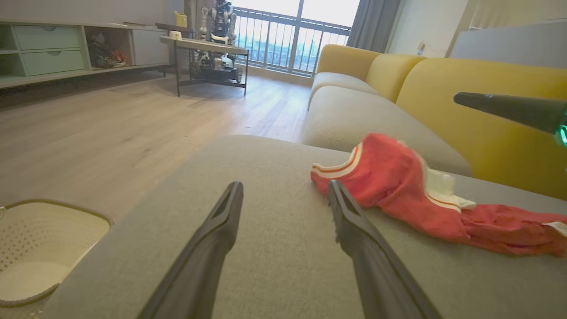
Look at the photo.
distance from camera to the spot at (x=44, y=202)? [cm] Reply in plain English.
50.0 centimeters.
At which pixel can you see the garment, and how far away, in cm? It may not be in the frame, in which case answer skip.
(x=398, y=190), 29.4 centimeters
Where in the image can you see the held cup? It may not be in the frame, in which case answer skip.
skip
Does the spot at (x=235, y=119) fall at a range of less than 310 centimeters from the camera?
yes
